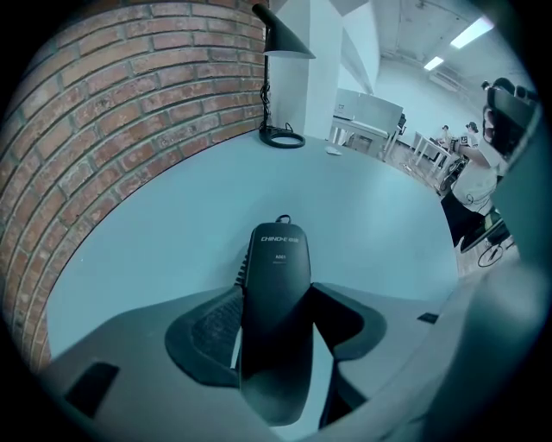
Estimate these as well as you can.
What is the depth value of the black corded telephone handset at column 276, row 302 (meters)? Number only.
0.086
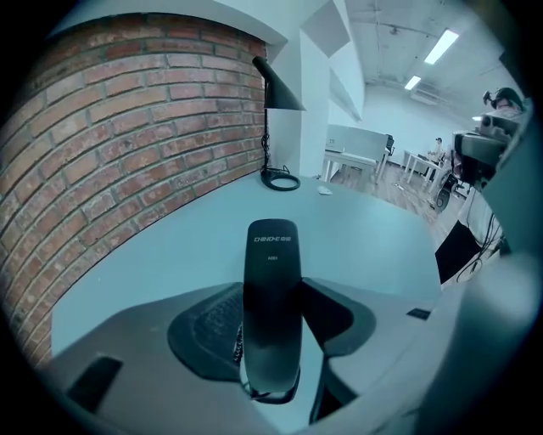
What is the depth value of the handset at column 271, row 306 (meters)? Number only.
0.088
